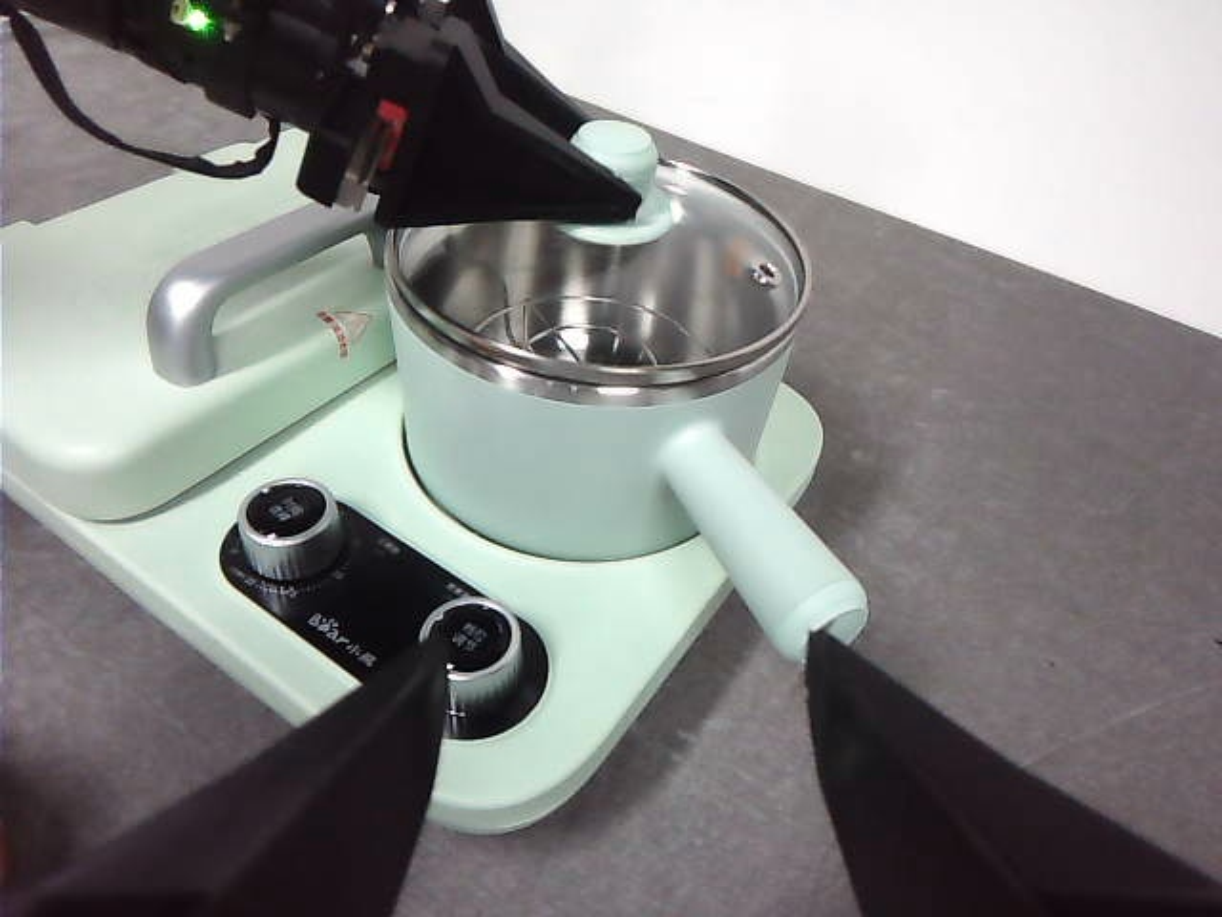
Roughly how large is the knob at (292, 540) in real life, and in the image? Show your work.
Real size ~ 3.7 cm
Edge pixels: (277, 482), (303, 578)
Apparent size = sqrt((303 - 277)**2 + (578 - 482)**2) = 99 px
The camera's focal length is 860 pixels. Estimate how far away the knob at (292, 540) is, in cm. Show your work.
Distance = focal length * real size / apparent size = 860 * 3.7 / 99 = 32.1 cm
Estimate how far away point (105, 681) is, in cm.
33.4
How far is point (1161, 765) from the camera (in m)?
0.36
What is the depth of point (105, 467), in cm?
30.5
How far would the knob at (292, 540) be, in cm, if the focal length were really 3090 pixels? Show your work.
Distance = focal length * real size / apparent size = 3090 * 3.7 / 99 = 115.5 cm
